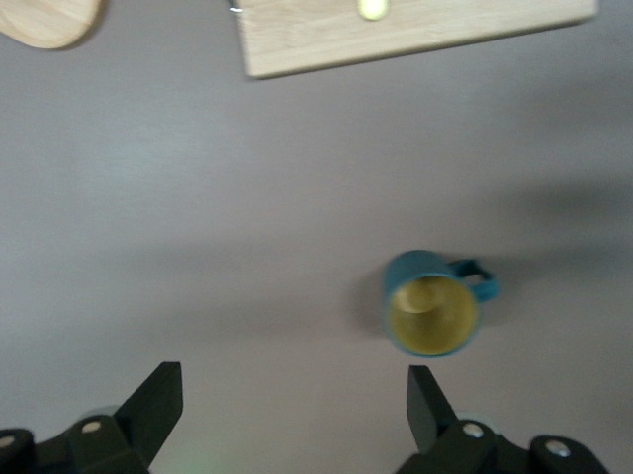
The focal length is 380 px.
> To drag the cup located at [431, 296] toward the middle of the image, which side of it do you hold, left or right?
Left
> If the gripper moved sideways into the cup located at [431, 296], which side of the gripper, right or left, would trail behind the contact, as the camera sees it?
Left
